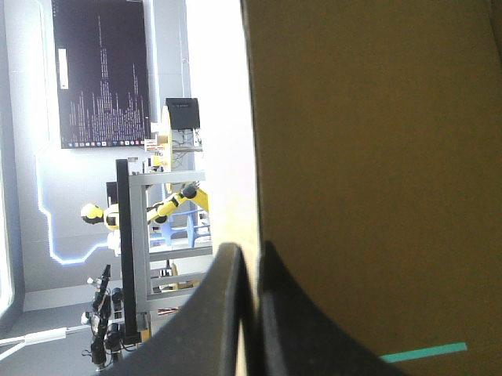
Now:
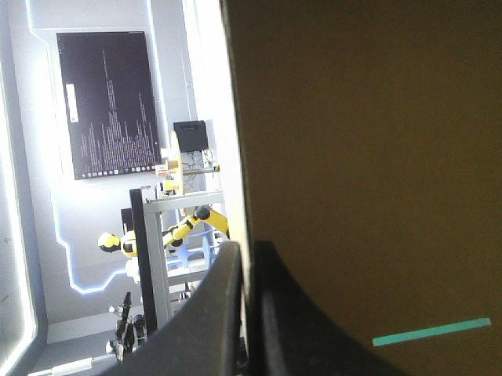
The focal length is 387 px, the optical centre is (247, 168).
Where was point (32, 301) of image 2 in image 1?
[10, 268]
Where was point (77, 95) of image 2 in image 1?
[69, 61]
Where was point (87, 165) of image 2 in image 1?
[75, 135]
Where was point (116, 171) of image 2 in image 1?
[104, 143]
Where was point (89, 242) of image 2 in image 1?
[71, 212]
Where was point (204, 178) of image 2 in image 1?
[193, 158]
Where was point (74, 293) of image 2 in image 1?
[54, 263]
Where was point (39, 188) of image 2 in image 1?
[24, 154]
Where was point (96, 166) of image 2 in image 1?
[84, 136]
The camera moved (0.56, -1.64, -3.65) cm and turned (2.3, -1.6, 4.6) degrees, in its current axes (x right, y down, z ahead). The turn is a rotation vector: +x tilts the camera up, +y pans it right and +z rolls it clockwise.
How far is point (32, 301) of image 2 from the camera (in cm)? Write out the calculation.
Match in image 1: (10, 268)
Lens distortion: small
Without the rotation = (10, 268) rotated by (-2.3, 1.6, -4.6) degrees = (31, 301)
Shift in x = 31 - 32 = -1 px, too small to triangulate
Estimated depth ~ 512.1 cm
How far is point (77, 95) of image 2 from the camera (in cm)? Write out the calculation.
Match in image 1: (69, 61)
Lens distortion: small
Without the rotation = (69, 61) rotated by (-2.3, 1.6, -4.6) degrees = (76, 93)
Shift in y = 93 - 95 = -2 px, too small to triangulate
Estimated depth ~ 545.2 cm
